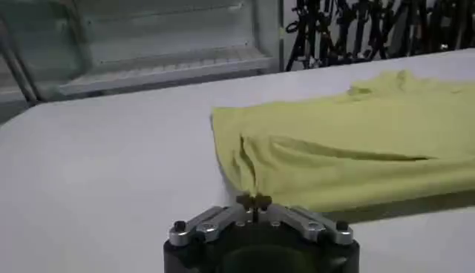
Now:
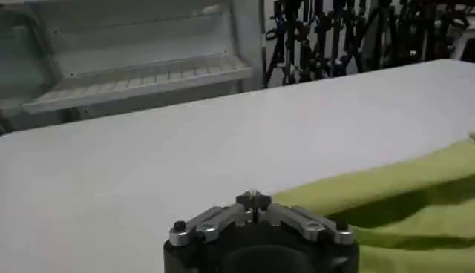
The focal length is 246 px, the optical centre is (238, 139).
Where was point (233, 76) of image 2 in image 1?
[251, 66]
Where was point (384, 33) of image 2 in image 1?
[412, 26]
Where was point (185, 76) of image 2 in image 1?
[204, 64]
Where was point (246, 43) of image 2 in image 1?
[265, 34]
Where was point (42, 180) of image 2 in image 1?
[66, 140]
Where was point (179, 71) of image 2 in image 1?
[199, 60]
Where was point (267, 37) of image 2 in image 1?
[288, 29]
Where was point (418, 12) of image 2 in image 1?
[454, 4]
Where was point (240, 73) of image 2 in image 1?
[258, 62]
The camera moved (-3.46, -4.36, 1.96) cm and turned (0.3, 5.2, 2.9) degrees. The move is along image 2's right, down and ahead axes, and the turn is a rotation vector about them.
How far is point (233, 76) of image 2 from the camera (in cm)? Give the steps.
In image 1: (251, 66)
Lens distortion: small
Without the rotation = (251, 66) rotated by (-0.3, -5.2, -2.9) degrees = (225, 67)
Disparity in y = 67 − 76 = -9 px, too small to triangulate
Depth by eye ≈ 104.0 cm
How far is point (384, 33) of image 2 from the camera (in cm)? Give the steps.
In image 1: (412, 26)
Lens distortion: small
Without the rotation = (412, 26) rotated by (-0.3, -5.2, -2.9) degrees = (375, 26)
Disparity in x = 375 − 384 = -9 px, too small to triangulate
Depth by eye ≈ 126.6 cm
